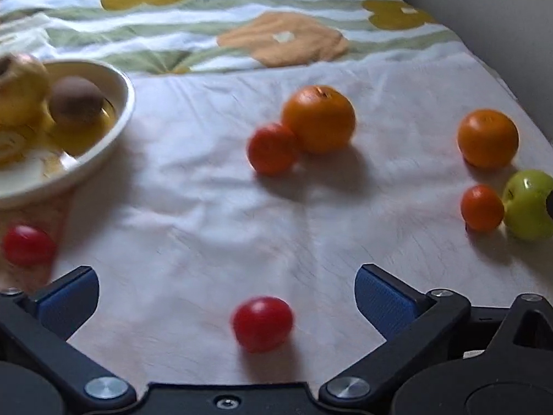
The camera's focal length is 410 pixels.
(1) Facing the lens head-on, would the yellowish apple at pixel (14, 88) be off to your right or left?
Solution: Right.
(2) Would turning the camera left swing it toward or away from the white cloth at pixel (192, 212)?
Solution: Toward.
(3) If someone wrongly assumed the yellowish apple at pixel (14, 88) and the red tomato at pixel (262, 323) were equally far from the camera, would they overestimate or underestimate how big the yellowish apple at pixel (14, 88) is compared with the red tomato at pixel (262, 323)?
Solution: Underestimate.
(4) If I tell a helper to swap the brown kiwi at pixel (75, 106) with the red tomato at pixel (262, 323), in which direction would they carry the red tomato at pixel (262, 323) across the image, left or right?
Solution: Left.
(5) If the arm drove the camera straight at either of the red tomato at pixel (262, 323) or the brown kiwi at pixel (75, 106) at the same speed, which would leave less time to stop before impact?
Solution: The red tomato.
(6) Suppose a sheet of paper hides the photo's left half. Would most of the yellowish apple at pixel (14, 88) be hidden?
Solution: Yes.
